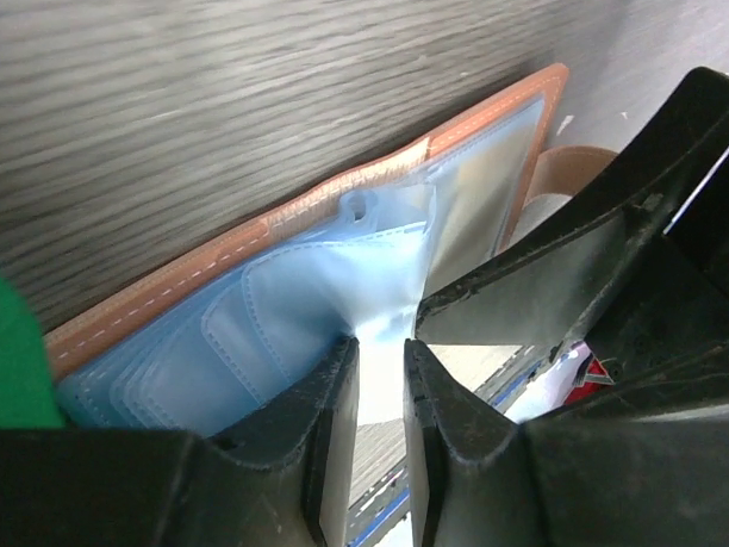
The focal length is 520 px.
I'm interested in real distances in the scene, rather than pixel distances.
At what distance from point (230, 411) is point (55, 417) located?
0.036m

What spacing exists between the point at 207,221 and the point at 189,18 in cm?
3.3

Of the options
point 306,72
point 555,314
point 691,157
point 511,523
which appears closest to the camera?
point 511,523

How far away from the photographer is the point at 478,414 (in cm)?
8.6

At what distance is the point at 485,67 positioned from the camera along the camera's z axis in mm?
126

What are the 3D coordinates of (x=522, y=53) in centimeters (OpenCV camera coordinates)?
(4.2, -5.8, 13.5)

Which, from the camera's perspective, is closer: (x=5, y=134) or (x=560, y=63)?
(x=5, y=134)

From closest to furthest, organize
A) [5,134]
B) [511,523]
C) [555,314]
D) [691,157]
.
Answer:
[511,523] < [5,134] < [691,157] < [555,314]

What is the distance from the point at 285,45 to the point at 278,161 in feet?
0.066

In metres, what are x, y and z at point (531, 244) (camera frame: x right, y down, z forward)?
(0.051, -0.009, 0.156)

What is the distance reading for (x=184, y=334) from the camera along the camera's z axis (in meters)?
0.094

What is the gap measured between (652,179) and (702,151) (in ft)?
0.052

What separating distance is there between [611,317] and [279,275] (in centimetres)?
13.0

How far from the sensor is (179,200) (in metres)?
0.084

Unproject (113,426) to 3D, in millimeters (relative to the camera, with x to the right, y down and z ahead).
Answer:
(-43, 26, 90)

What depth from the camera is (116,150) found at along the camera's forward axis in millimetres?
72

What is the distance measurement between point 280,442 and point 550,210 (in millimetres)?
176

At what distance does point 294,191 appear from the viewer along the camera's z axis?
102 millimetres

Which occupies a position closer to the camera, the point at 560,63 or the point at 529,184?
the point at 560,63

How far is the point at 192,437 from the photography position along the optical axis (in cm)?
3.6

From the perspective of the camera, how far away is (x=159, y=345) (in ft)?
0.299

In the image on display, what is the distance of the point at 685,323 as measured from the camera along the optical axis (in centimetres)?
15.6

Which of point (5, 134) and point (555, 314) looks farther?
point (555, 314)
